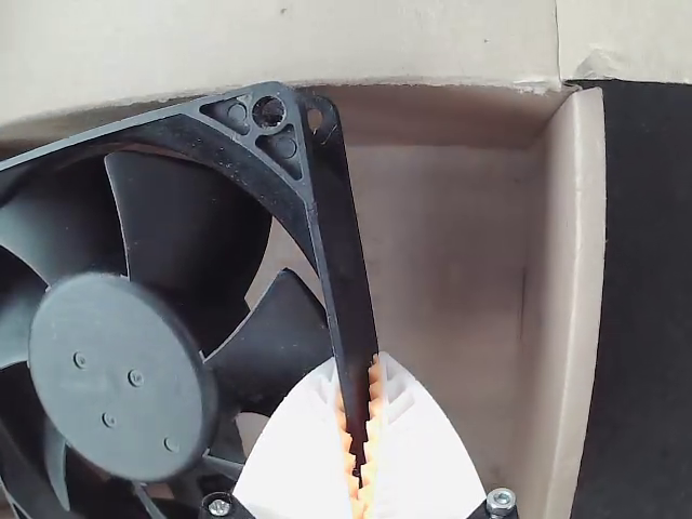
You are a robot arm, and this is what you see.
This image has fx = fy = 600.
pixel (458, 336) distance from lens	0.193 m
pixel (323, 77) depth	0.101 m
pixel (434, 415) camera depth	0.122 m
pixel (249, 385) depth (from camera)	0.143 m
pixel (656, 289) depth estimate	0.179 m
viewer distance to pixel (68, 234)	0.139 m
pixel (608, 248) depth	0.183 m
